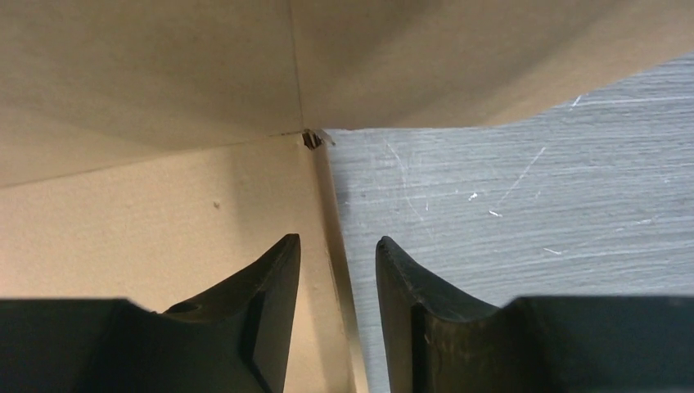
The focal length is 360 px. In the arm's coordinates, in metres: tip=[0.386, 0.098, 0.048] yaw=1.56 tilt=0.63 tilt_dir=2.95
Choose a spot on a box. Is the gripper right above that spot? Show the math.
Box: at (218, 169)
Going straight down, the gripper lands at: (328, 219)
Error right in the picture ≈ -0.051 m
Error up in the picture ≈ 0.027 m
Picture right, in the arm's axes = (cos(yaw), sin(yaw)) = (cos(1.56), sin(1.56)) = (0.011, 1.000)
Picture up, in the arm's axes = (-sin(yaw), cos(yaw)) = (-1.000, 0.011)
Move = error right · picture right + error up · picture up = -0.051 · (0.011, 1.000) + 0.027 · (-1.000, 0.011) = (-0.028, -0.051) m
New position = tip + move = (0.386, 0.098) + (-0.028, -0.051) = (0.358, 0.047) m
Distance to move = √((-0.028)² + (-0.051)²) = 0.058 m
Lined up (within 0.02 m)? 0.058 ≥ 0.02, so no
